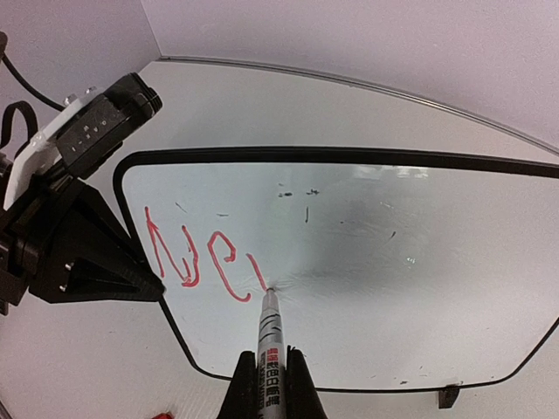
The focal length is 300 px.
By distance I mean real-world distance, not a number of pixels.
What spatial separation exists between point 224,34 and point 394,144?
412 mm

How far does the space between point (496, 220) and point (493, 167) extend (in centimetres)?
2.8

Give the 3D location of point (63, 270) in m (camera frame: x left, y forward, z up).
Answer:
(0.119, 0.140, -0.033)

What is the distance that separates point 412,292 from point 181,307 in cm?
14.5

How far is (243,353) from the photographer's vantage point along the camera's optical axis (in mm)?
86

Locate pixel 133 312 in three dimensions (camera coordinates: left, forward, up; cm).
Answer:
(16.0, 30.7, -11.5)

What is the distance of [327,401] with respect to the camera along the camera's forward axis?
23.7cm

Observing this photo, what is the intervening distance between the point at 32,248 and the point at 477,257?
0.217 m

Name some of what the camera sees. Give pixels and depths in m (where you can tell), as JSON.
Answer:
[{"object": "marker", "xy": [271, 336], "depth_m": 0.097}, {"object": "whiteboard", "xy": [402, 288], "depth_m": 0.147}, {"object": "cap", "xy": [162, 414]}]

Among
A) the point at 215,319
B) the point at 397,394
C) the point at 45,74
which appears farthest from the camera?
the point at 45,74

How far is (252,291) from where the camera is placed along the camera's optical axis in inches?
6.55

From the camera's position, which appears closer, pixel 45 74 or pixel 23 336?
pixel 23 336

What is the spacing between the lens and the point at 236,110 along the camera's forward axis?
47.2 centimetres

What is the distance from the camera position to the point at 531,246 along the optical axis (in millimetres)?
117

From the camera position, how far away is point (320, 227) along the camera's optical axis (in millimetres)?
134

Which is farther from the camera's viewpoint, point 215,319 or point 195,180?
point 215,319

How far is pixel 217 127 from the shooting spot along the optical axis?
45.3 cm

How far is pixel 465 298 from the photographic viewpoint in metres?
0.145
